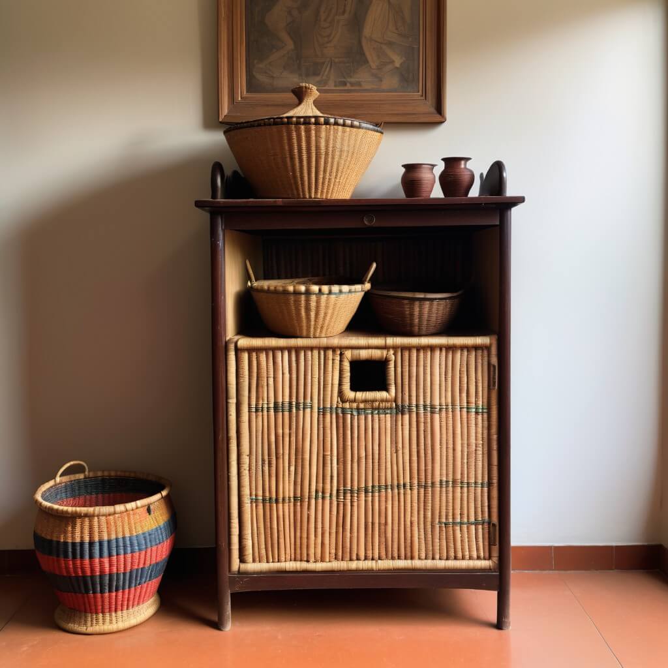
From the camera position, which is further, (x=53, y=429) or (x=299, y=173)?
(x=53, y=429)

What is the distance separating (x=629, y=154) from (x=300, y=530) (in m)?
1.63

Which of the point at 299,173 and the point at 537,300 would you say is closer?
the point at 299,173

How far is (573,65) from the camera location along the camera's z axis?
2332 mm

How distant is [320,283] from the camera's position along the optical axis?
227 centimetres

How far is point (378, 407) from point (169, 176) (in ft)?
3.52

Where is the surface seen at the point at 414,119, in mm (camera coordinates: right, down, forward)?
(266, -710, 2328)

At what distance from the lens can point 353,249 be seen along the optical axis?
95.9 inches

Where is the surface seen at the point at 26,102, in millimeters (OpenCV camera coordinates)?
(-1021, -770, 2338)

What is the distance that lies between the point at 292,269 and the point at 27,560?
4.46 ft

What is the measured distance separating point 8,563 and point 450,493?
5.09ft

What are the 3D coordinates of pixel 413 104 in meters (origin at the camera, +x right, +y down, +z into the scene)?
(0.26, -0.76, 2.32)

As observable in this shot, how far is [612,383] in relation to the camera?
7.93ft

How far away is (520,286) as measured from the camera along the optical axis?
240 centimetres

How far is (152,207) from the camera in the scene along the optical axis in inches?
93.5

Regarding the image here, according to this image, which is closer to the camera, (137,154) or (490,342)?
(490,342)

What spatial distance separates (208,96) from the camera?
234 centimetres

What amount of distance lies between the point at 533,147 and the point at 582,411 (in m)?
0.92

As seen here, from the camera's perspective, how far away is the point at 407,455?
201 cm

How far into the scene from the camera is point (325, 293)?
75.9 inches

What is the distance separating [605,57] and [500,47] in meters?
0.35
